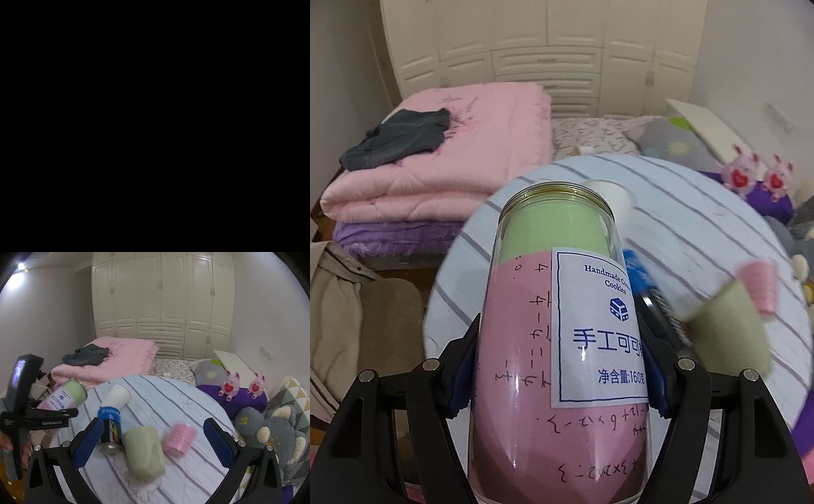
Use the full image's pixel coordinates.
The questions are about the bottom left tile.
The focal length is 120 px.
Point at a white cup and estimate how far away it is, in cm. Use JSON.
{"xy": [117, 397], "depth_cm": 32.4}
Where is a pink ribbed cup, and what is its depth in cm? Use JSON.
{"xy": [180, 438], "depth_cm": 22.3}
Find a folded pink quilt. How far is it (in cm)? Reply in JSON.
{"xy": [108, 362], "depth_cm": 95.4}
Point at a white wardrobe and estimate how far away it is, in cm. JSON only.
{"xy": [161, 296], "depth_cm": 141.8}
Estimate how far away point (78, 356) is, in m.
0.959
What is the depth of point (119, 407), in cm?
32.5
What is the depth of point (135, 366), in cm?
98.1
